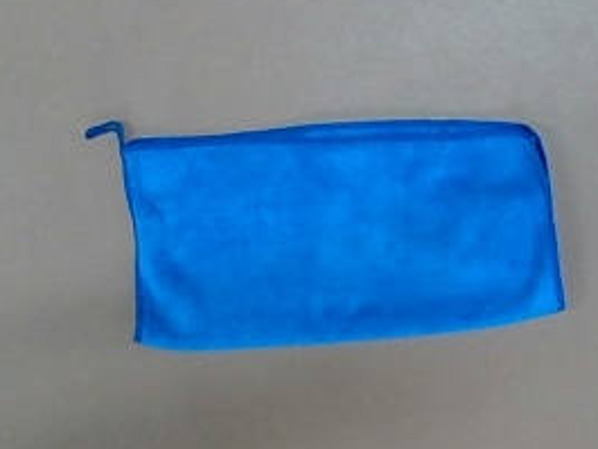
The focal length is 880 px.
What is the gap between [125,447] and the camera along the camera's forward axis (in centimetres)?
64.4

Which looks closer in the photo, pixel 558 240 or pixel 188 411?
pixel 558 240

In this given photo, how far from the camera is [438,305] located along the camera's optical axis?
60.2 centimetres

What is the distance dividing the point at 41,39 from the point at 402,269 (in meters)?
0.291

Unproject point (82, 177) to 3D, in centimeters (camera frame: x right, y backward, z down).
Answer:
(-14.7, -62.3, -3.3)

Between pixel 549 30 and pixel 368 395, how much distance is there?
0.926 ft

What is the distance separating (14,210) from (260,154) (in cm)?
17.7

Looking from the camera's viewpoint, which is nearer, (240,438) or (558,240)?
(558,240)

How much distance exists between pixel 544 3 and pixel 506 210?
0.142 m

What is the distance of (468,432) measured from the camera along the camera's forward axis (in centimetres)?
61.2

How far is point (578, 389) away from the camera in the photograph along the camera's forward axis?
59.9 cm

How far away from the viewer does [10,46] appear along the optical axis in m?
0.618

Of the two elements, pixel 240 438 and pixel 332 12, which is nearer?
pixel 332 12

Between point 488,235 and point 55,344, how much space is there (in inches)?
12.39

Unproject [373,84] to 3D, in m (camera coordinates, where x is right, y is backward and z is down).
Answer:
(0.051, -0.592, -0.095)

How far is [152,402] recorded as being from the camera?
0.638m

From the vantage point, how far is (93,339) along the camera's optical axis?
2.090 ft

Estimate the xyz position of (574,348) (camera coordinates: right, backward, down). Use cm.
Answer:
(19.3, -59.6, 8.7)

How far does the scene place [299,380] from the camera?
2.043ft

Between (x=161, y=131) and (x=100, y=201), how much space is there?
65 mm

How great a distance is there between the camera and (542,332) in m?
0.597
